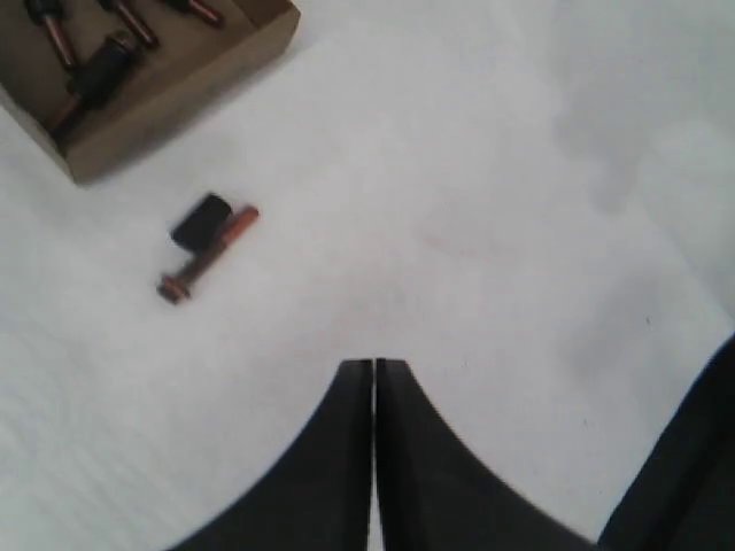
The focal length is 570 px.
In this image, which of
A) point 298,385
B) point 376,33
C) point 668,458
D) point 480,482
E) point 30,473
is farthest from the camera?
point 668,458

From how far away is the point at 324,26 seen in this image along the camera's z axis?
0.363 meters

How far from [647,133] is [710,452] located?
0.821 ft

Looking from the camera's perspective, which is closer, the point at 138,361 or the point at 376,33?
the point at 138,361

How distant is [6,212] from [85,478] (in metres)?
0.138

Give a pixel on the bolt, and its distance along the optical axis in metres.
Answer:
[208, 256], 0.304 metres

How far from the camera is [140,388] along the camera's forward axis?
0.299 metres

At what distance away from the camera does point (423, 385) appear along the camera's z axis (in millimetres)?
358

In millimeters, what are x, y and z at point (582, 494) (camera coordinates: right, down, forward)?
(146, 166, 390)

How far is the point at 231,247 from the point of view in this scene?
0.325 m

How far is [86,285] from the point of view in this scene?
0.295 meters

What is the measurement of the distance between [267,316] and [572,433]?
227mm

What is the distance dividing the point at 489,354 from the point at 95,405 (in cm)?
23.6

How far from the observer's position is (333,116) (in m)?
0.358

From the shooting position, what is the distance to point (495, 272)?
1.269ft

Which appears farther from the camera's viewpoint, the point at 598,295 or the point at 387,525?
the point at 598,295

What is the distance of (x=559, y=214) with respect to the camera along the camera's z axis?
413mm

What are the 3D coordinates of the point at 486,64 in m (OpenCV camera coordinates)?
(0.084, -0.133, 0.406)
